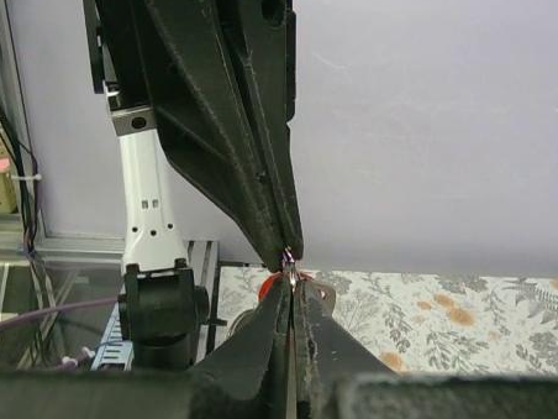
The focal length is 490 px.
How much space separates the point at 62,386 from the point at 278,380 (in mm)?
44

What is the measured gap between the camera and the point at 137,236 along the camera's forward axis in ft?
1.57

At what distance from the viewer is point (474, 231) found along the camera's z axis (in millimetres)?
850

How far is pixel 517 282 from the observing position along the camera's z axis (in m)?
0.80

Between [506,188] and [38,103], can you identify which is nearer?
[38,103]

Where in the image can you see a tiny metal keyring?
[293,277]

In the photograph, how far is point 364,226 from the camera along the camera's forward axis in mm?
837

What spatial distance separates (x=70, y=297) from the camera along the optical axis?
69.9cm

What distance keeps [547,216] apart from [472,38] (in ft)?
1.17

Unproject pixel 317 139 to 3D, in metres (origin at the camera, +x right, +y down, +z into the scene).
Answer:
(0.062, -0.110, 0.764)

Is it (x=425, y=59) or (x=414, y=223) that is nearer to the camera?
(x=425, y=59)

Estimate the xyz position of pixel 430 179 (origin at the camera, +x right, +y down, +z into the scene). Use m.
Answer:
(0.253, -0.049, 0.802)

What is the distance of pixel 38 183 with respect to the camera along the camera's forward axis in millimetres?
764

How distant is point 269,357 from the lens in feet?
0.28

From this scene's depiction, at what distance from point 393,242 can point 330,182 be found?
0.549ft

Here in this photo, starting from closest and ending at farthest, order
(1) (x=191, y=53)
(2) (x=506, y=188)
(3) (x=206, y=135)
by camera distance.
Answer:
(1) (x=191, y=53)
(3) (x=206, y=135)
(2) (x=506, y=188)

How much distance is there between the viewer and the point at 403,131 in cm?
76.4

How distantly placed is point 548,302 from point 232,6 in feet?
2.57
